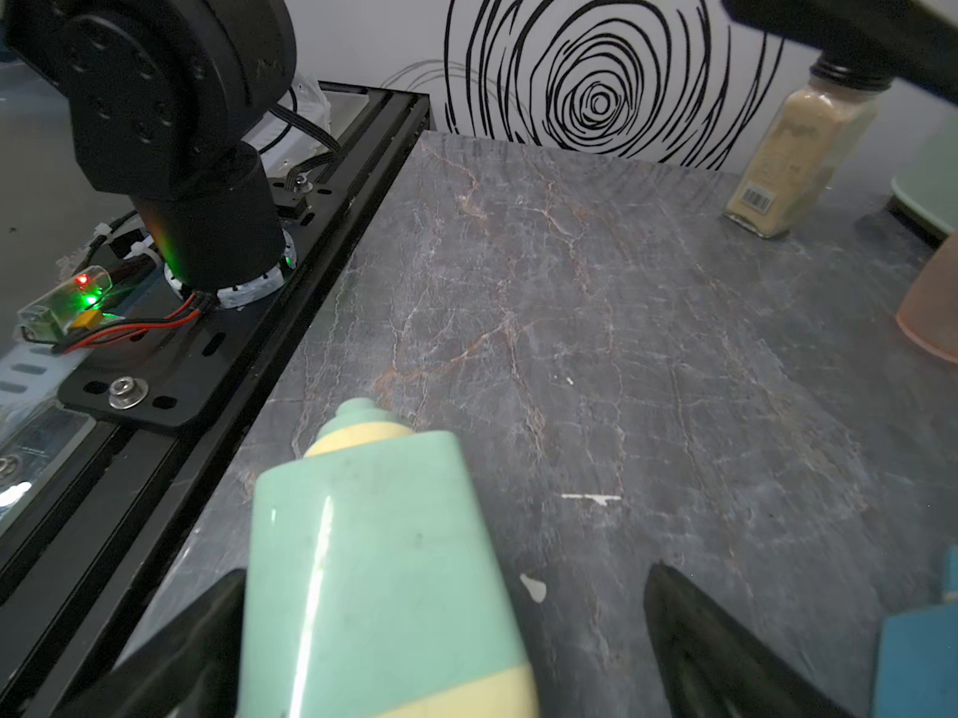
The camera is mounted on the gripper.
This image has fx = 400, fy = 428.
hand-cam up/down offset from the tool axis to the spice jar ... up 0.080m
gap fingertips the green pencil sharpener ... 0.025m
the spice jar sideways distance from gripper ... right 0.226m
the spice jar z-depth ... 0.270m
